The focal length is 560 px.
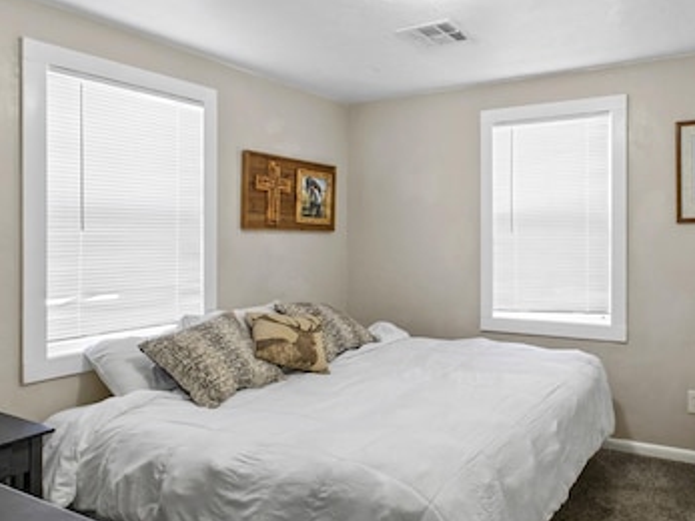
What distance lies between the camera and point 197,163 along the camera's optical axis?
3576 millimetres

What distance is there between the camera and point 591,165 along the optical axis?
134 inches

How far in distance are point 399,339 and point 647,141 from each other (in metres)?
2.07

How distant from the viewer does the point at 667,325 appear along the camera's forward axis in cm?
311

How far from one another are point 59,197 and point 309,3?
1.51 m

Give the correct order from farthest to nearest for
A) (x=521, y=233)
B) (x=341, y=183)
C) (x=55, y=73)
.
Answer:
1. (x=341, y=183)
2. (x=521, y=233)
3. (x=55, y=73)

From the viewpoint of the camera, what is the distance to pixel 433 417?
219cm

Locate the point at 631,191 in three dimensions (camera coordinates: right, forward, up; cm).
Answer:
(180, 322, 44)

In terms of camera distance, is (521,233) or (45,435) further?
(521,233)

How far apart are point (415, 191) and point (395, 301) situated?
0.87 meters

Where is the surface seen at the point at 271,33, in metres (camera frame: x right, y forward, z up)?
(-0.38, 3.11, 1.22)

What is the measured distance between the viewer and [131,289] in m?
3.27

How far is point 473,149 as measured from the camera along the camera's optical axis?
12.8 feet

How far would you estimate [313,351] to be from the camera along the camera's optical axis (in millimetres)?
3067

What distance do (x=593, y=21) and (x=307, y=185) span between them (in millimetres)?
2297

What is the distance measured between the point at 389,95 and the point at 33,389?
2.87 metres

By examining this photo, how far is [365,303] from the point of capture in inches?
178

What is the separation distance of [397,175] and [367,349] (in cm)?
147

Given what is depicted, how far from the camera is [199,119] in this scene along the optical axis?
3.57 metres

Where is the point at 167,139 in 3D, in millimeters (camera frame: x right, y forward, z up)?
(-979, 3441, 696)

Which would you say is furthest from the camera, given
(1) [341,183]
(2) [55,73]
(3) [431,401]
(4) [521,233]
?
(1) [341,183]

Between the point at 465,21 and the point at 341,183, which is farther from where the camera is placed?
the point at 341,183

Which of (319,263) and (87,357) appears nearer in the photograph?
(87,357)
